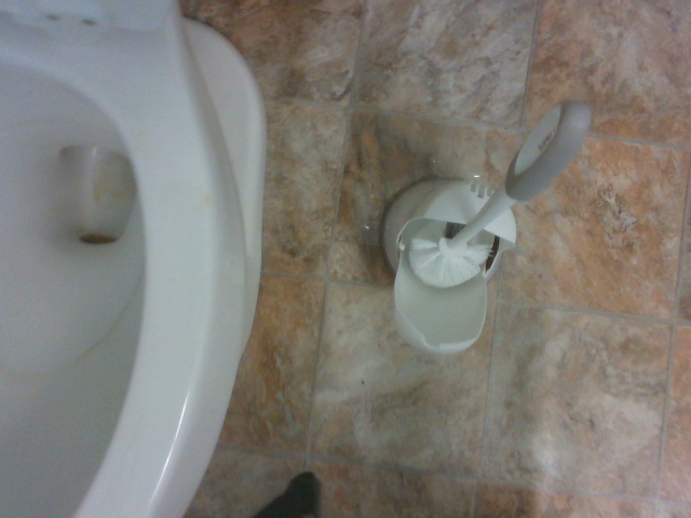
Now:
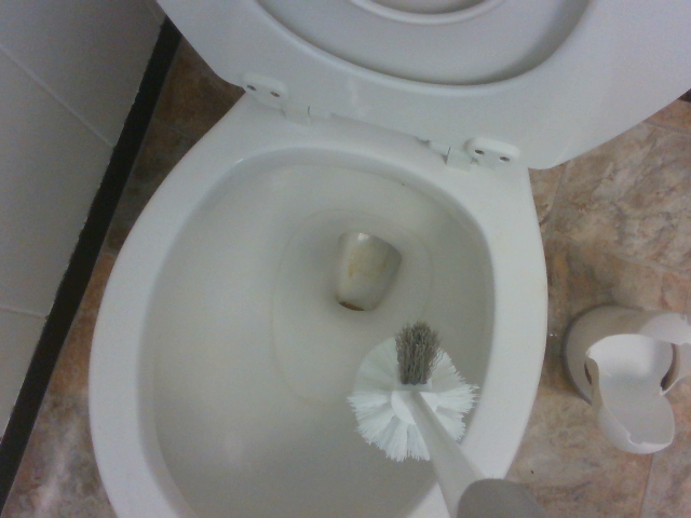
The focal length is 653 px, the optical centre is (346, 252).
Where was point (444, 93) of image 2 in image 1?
out of view
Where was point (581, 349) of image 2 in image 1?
[394, 237]
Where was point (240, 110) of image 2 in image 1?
out of view
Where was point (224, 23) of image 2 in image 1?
out of view
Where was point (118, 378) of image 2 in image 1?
out of view
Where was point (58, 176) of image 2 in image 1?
out of view
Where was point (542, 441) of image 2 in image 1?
[371, 346]
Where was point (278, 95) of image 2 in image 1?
out of view
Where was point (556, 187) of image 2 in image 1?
[354, 46]
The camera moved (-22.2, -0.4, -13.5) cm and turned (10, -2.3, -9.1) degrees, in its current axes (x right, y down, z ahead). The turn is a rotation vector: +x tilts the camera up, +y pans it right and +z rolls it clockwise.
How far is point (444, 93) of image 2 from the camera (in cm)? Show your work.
In image 1: out of view, so can't triangulate
Estimated depth: about 43.1 cm
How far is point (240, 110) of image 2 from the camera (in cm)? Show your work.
In image 1: out of view, so can't triangulate
Estimated depth: about 55.6 cm
